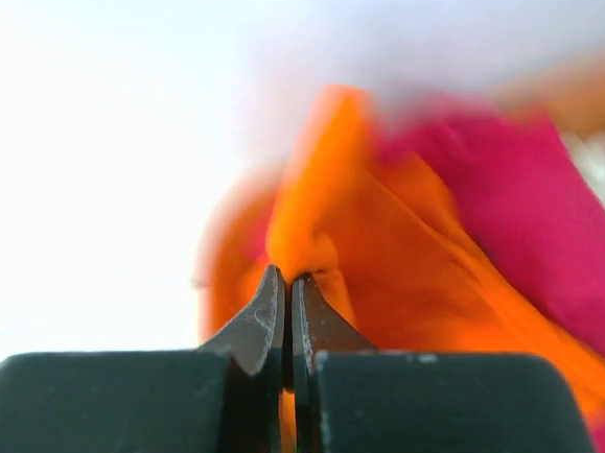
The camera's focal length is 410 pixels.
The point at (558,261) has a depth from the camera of 226 millimetres.
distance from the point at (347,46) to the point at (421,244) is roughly 126 millimetres
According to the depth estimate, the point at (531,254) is 234 millimetres from the camera.
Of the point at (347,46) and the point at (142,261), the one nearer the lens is the point at (347,46).
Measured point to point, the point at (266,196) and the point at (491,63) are 191 millimetres apart.
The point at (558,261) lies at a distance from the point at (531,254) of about 14 millimetres.
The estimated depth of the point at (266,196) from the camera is 345 millimetres.
